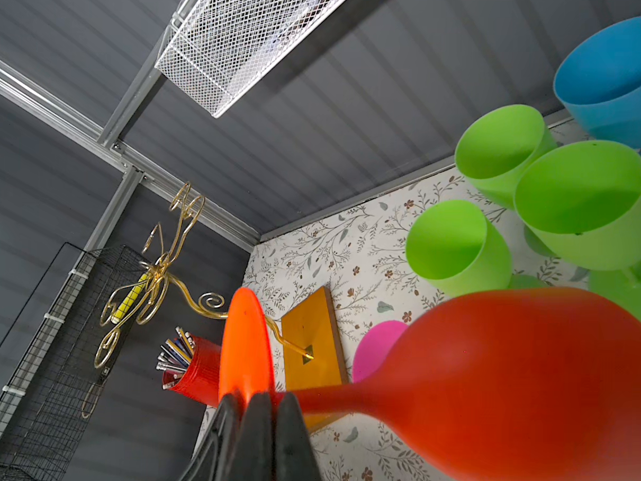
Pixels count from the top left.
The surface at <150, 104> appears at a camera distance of 67.3 centimetres.
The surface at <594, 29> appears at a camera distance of 46.2 centimetres.
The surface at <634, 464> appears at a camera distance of 14.4 centimetres.
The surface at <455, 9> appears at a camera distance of 45.8 centimetres.
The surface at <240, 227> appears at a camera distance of 100.6 centimetres.
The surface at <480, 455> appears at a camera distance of 13.3 centimetres.
